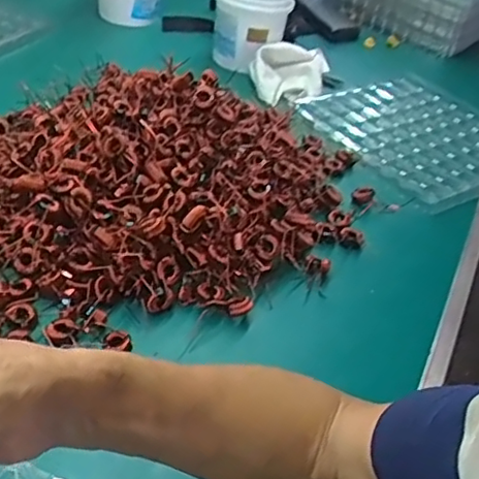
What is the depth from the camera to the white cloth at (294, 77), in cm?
101.2
